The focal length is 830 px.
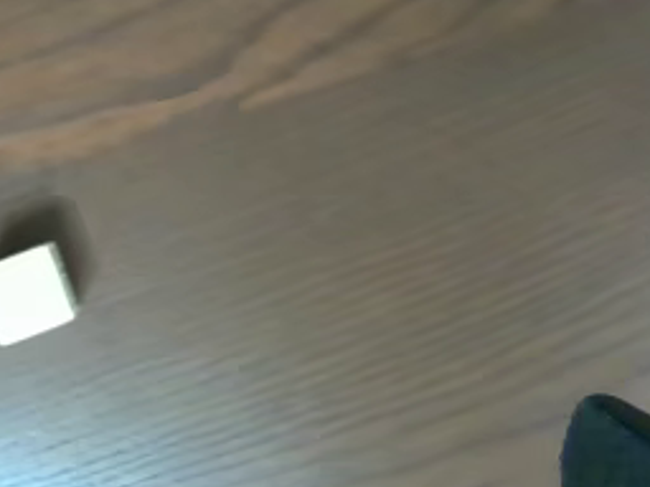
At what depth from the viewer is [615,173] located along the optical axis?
38.4cm

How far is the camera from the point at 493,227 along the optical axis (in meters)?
0.37

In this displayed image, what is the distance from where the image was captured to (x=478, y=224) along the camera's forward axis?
0.37 metres

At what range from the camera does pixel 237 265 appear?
0.35 meters

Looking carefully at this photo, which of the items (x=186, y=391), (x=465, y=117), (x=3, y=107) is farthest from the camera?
(x=465, y=117)

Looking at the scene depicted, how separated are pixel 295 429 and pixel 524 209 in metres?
0.14

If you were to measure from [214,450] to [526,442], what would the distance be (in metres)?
0.13

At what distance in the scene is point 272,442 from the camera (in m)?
0.35

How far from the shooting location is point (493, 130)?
37.1cm

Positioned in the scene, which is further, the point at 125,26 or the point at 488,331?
the point at 488,331

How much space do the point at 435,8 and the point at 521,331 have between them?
5.58 inches

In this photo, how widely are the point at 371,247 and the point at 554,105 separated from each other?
0.10 metres

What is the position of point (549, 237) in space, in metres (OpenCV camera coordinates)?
(0.093, -0.004, 0.379)

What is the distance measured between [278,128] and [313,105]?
18mm

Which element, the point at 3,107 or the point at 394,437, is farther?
the point at 394,437

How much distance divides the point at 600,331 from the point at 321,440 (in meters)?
0.13

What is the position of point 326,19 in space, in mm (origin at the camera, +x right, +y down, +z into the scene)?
(0, -96, 352)

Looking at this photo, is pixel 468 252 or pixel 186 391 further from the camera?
pixel 468 252

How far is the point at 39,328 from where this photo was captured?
0.30 meters

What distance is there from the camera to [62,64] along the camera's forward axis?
0.33 m

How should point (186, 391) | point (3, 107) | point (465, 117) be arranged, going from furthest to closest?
point (465, 117)
point (186, 391)
point (3, 107)

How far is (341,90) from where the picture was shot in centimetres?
35.5

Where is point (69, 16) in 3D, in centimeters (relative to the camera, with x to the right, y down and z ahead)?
(-10.6, -9.5, 32.7)
